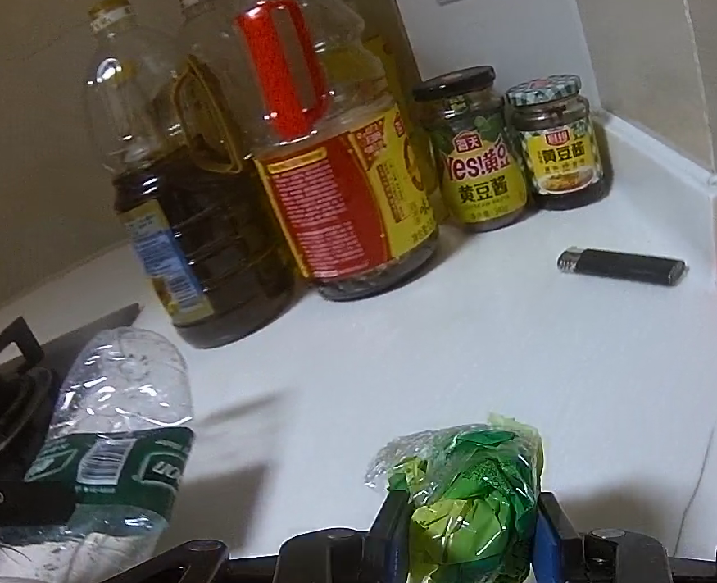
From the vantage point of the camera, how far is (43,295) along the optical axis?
0.770 meters

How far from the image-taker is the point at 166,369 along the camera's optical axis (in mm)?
326

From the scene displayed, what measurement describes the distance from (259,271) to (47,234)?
450 mm

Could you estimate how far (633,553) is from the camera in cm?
8.0

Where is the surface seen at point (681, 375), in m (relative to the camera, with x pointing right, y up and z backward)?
(0.148, -0.037, -0.254)

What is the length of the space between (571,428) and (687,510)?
0.072m

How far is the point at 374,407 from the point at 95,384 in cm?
15.5

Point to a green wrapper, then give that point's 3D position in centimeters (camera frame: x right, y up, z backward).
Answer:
(473, 507), at (2.3, -4.4, -11.9)

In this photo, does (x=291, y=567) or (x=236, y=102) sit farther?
(x=236, y=102)

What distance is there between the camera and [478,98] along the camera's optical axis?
0.445 m

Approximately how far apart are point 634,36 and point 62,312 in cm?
71.7

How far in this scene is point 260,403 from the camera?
0.378 meters

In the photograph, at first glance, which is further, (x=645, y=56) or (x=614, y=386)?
(x=645, y=56)

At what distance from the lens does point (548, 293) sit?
365 mm

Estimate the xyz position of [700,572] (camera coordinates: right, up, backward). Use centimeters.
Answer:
(5.1, -4.2, -7.5)

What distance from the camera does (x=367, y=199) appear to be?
421mm

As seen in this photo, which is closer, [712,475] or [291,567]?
[291,567]

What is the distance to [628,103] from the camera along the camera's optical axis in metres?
0.411
